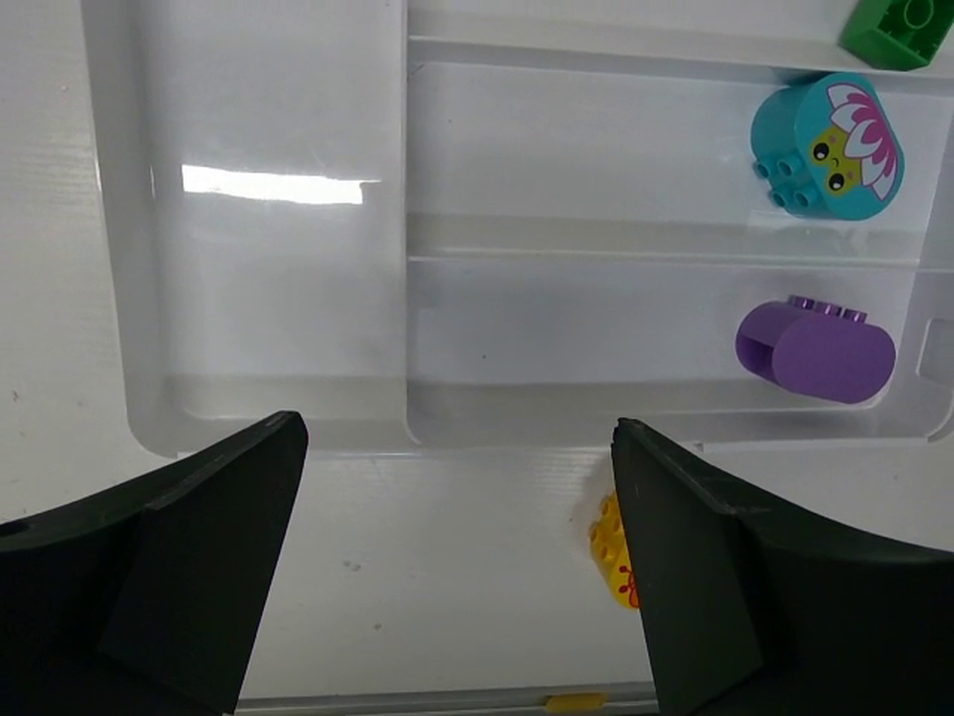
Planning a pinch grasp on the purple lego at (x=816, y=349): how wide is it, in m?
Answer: 0.043
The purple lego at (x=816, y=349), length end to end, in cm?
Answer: 7.1
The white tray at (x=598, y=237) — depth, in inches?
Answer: 10.7
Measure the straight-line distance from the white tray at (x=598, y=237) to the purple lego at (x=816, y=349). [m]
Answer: 0.111
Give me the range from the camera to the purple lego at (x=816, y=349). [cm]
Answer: 26.5
